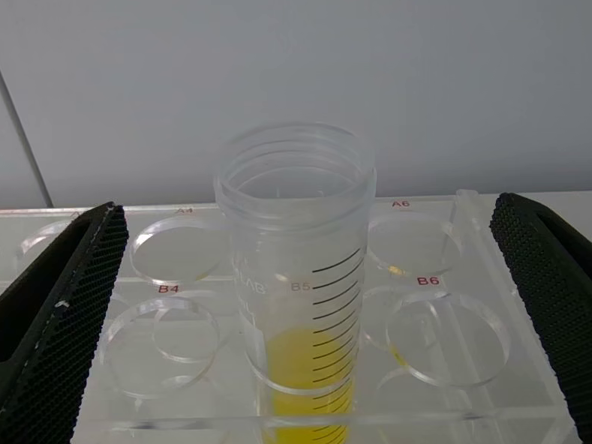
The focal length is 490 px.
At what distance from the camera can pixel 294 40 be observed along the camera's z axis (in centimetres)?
24.8

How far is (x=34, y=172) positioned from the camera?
284mm

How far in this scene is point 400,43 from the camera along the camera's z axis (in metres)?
0.253

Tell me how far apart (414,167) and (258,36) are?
0.121 metres

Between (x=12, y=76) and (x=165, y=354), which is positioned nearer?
(x=165, y=354)

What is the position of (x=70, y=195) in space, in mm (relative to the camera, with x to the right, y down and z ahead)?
(-139, -16, 294)

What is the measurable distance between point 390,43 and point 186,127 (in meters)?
0.118

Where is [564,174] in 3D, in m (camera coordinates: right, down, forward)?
(0.166, -0.029, 0.311)

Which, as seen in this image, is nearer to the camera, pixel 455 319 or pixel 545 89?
pixel 455 319

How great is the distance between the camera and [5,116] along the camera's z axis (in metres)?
0.261

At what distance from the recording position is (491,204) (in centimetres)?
28.9

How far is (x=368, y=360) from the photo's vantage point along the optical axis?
19.0 cm

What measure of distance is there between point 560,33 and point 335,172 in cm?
13.4

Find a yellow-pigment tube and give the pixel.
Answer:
(302, 295)

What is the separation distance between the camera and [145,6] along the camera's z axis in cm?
23.2

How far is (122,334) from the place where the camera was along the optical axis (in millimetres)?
199

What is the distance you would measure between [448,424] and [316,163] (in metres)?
0.160

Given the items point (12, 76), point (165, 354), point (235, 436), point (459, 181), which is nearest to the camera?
point (235, 436)
